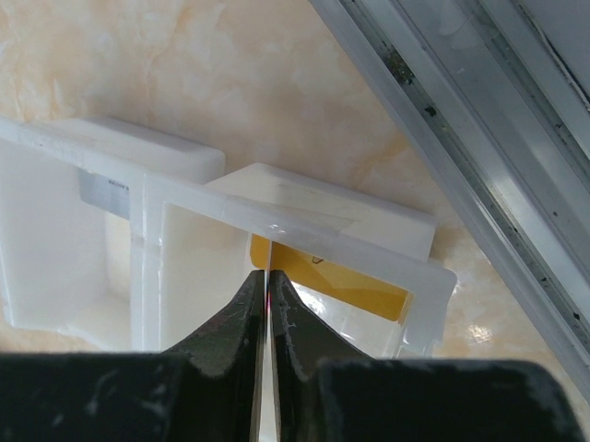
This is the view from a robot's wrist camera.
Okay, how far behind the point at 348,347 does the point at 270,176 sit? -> 128 millimetres
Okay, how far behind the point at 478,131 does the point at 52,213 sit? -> 63 millimetres
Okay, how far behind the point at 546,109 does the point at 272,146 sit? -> 45 millimetres
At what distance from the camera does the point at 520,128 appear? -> 181 millimetres
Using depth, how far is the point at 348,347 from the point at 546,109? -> 156 millimetres
